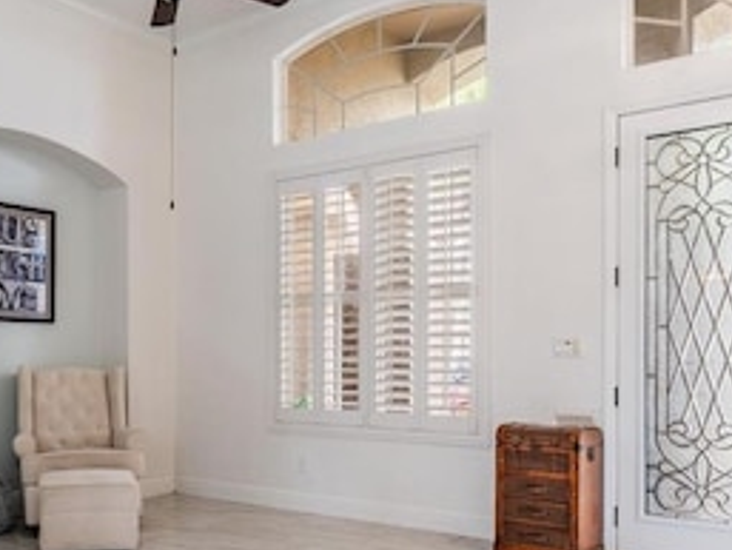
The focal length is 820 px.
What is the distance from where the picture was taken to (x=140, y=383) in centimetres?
644

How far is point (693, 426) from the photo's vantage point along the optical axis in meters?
4.80

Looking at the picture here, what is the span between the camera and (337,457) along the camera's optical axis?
5894mm

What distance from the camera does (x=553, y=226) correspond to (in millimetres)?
5288

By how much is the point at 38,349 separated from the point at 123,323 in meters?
0.71

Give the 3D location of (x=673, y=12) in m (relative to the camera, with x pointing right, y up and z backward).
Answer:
(1.66, 1.42, -5.22)

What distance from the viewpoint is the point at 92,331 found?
258 inches

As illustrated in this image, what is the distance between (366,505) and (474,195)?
223cm

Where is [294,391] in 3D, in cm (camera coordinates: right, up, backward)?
(-56, -91, -619)

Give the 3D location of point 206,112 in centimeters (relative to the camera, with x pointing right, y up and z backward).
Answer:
(-135, 131, -688)

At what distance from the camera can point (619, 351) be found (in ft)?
16.4

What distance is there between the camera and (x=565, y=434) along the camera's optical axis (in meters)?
4.70

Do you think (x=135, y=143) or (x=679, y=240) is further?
(x=135, y=143)

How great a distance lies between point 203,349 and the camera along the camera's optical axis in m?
6.65

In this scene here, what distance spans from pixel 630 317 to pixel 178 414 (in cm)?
365

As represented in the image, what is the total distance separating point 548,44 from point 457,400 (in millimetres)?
2248

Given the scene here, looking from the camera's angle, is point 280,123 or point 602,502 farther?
point 280,123

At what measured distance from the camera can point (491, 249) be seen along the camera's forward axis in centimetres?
547

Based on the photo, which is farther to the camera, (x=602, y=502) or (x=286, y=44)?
(x=286, y=44)

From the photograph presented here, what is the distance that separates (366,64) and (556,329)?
2455mm

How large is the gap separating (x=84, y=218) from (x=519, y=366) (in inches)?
145
